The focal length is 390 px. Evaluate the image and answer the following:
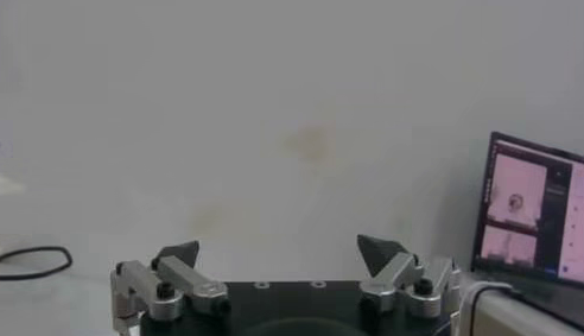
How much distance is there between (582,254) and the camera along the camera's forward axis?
2.496 ft

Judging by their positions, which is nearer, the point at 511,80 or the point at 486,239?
the point at 486,239

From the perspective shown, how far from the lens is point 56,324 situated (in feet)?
1.60

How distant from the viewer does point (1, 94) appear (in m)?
0.64

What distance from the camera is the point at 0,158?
0.63 metres

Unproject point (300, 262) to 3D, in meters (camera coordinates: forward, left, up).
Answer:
(0.739, -0.015, -0.176)

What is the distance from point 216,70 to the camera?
0.69 metres

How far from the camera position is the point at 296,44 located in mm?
719

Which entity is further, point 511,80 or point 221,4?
point 511,80

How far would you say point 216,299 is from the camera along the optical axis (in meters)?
0.15

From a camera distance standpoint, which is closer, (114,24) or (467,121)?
(114,24)

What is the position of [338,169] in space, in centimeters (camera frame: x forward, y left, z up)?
(74.5, -8.6, -0.2)

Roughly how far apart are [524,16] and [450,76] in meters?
0.20

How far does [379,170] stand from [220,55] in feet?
1.21

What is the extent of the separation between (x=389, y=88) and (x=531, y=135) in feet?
1.04

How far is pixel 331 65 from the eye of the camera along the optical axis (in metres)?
0.73

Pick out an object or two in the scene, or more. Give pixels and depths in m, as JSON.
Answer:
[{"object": "laptop", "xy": [563, 227], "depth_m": 0.754}]

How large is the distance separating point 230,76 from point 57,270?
41.8 cm
